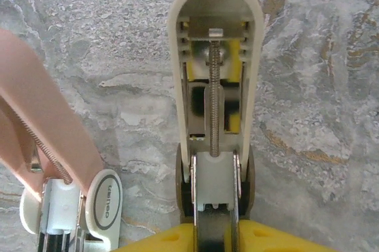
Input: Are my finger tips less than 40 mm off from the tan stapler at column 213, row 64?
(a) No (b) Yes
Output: (a)
